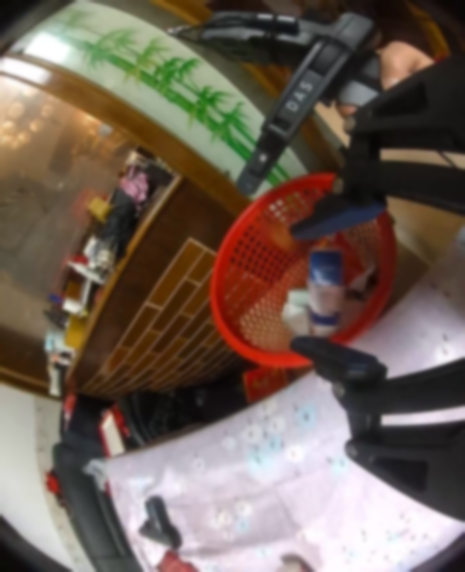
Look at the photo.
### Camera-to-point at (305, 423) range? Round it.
16 cm

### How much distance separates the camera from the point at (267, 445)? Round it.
17 cm

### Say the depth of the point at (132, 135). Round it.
29 cm

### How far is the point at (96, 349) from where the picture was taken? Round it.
56 cm

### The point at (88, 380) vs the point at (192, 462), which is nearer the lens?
the point at (192, 462)

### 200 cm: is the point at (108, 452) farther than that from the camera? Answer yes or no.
no

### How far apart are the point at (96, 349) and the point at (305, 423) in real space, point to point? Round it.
64 cm

